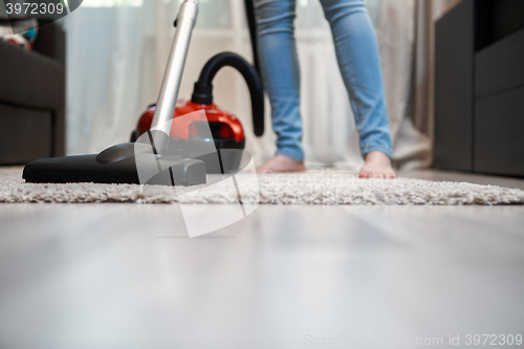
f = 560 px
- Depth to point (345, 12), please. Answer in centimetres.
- 117.7 centimetres
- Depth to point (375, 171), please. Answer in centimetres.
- 111.3 centimetres
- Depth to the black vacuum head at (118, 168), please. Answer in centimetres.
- 83.0 centimetres
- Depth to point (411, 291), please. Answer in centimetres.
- 50.8 centimetres
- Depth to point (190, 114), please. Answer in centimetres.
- 120.3 centimetres
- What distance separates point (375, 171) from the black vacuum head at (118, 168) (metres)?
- 0.522 metres
